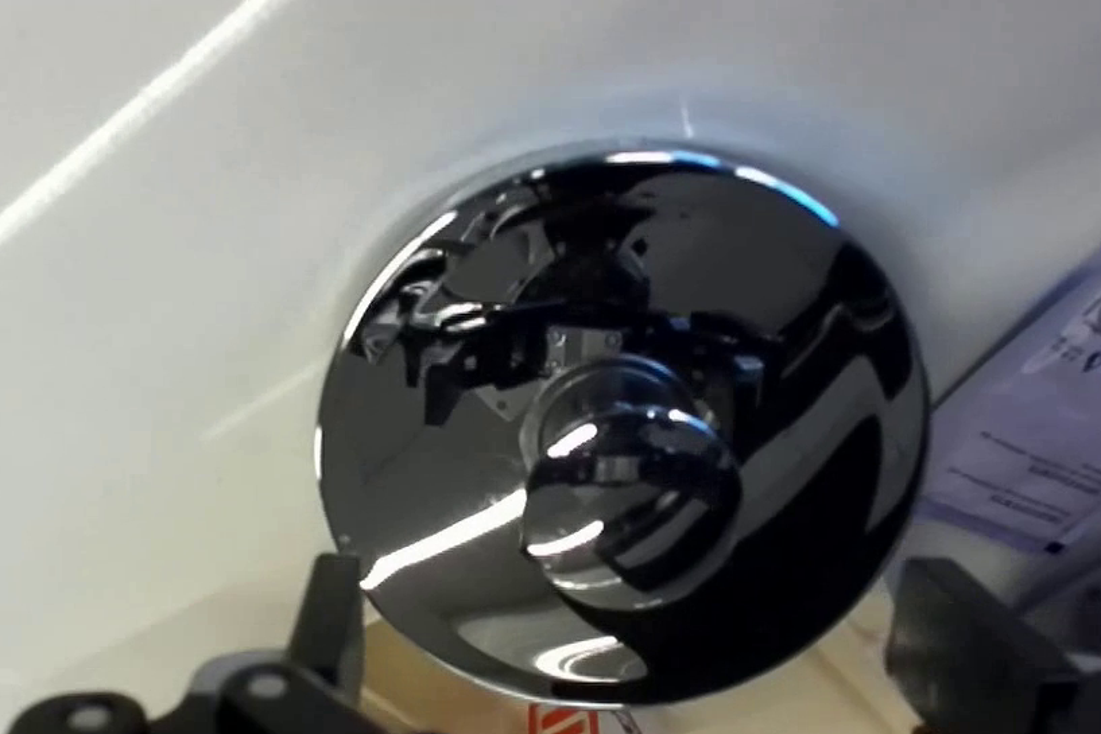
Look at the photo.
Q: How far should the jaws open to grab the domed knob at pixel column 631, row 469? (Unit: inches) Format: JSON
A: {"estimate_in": 1.7}
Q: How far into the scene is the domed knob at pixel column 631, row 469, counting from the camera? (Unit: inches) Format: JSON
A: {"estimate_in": 7.7}
